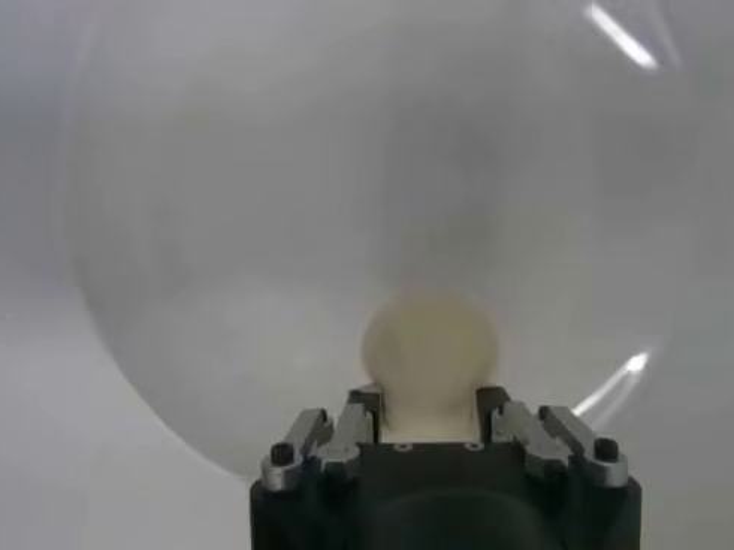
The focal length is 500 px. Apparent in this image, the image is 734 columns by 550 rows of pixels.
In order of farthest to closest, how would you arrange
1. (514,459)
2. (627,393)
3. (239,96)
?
(627,393) > (239,96) > (514,459)

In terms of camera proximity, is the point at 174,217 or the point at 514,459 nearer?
the point at 514,459

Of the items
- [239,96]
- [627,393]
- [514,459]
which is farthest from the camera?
[627,393]

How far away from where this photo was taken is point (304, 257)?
24.5 cm

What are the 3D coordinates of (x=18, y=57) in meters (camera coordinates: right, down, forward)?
(-0.152, -0.095, 0.230)

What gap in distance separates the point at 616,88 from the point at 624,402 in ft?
0.562

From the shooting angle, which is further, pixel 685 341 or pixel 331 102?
pixel 685 341

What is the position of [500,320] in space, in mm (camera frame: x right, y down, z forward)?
(70, 24, 255)

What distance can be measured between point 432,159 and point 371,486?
6.27 inches

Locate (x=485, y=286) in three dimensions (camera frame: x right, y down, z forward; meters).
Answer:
(0.062, 0.006, 0.253)

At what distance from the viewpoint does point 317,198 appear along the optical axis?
0.242m

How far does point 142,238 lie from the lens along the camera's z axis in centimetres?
23.6

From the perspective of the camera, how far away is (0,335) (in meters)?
0.243

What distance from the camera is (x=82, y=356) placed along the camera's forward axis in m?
0.247

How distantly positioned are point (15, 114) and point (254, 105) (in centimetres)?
10.4

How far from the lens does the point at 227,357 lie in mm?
247

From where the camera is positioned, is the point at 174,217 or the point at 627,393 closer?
the point at 174,217

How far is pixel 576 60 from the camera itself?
0.241m

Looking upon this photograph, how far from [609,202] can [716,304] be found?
0.295 feet

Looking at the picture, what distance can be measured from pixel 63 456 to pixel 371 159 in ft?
0.683

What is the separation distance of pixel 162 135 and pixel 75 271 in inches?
2.99

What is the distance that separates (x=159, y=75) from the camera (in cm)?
22.8

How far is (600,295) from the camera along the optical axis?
255 millimetres
